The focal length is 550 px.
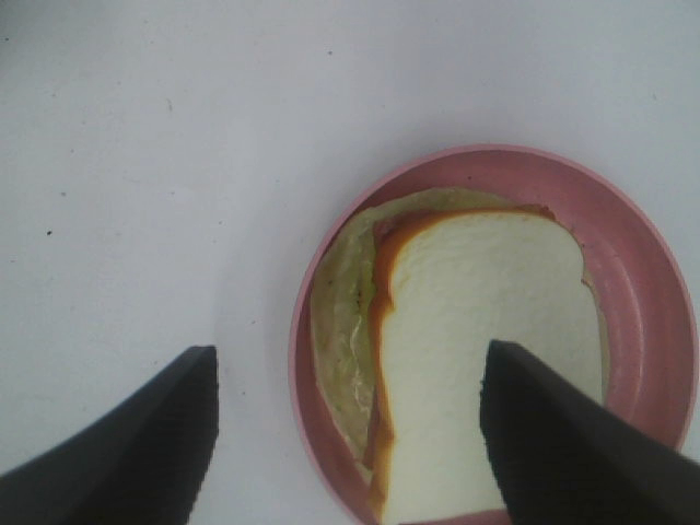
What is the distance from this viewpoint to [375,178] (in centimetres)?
29.4

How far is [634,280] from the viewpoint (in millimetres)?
296

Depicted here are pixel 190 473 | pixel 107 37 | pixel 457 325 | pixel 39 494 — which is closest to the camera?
pixel 39 494

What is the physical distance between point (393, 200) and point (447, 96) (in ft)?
0.267

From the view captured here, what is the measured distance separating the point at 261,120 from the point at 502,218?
13.2cm

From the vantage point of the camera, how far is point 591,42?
31.9 cm

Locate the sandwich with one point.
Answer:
[481, 362]

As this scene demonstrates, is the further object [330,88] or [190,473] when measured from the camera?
[330,88]

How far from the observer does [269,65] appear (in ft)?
0.945

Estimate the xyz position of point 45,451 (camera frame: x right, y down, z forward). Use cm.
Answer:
(-14.5, 10.0, 26.4)

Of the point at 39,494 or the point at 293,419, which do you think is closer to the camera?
the point at 39,494

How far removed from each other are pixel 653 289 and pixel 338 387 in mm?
174

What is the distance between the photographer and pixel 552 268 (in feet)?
0.810

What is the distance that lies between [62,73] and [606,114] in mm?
292

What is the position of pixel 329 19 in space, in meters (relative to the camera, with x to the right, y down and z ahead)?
(-0.011, -0.119, 0.294)

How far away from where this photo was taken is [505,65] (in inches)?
12.18

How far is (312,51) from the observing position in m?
0.292

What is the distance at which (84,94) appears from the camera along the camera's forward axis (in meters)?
0.273
